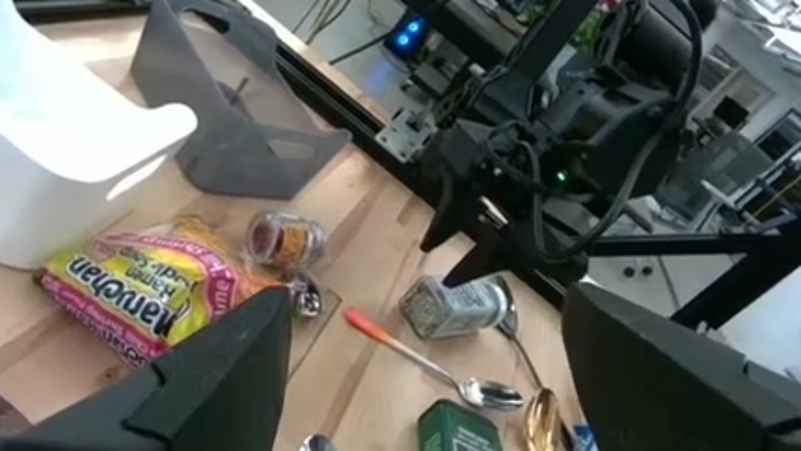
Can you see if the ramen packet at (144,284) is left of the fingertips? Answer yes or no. Yes
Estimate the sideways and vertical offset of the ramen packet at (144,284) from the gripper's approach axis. The gripper should go 13.5 centimetres to the left and 9.5 centimetres down.
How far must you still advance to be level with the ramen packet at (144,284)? 19.1 centimetres from the fingertips.
